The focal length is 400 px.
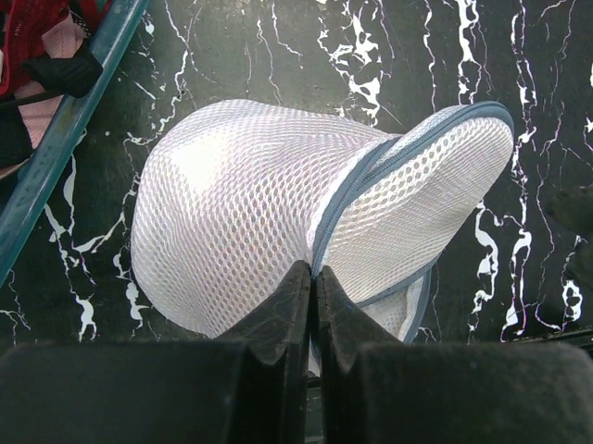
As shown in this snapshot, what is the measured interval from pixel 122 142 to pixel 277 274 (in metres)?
0.199

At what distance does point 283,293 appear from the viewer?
11.2cm

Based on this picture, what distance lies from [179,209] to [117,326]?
17.0 cm

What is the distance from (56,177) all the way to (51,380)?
21.5 cm

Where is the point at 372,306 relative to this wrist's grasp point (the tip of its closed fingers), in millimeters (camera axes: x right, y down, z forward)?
(36, 27, 68)

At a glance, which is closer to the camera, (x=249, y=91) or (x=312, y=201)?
(x=312, y=201)

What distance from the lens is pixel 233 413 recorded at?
0.113 ft

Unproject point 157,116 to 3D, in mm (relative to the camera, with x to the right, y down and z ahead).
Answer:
(-102, -78, 300)

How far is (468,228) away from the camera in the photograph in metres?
0.361

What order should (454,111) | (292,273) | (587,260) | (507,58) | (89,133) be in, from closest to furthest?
(587,260)
(292,273)
(454,111)
(89,133)
(507,58)

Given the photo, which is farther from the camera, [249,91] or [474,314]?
[474,314]

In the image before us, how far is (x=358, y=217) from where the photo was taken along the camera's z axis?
147 mm

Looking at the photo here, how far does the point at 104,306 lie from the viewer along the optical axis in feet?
0.993

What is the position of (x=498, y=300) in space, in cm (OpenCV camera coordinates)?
(19.7, 7.6, 37.6)

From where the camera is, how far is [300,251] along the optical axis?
0.489 ft

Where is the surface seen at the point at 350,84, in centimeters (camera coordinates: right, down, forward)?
(4.5, -11.3, 32.8)

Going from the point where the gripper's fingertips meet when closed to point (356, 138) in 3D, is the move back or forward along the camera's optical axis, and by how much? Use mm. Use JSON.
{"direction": "forward", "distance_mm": 20}

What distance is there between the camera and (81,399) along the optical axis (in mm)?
32

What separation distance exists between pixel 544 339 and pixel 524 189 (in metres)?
0.157

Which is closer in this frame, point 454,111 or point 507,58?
point 454,111

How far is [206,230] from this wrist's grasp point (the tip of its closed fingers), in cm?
5.1

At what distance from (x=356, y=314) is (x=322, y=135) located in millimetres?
100

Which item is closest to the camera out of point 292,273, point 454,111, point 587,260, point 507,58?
point 587,260

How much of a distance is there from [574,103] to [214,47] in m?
0.343

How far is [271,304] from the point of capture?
0.103m

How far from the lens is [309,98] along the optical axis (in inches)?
12.66

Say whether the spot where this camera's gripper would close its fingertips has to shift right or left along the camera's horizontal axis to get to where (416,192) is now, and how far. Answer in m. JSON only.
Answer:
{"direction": "right", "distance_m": 0.042}
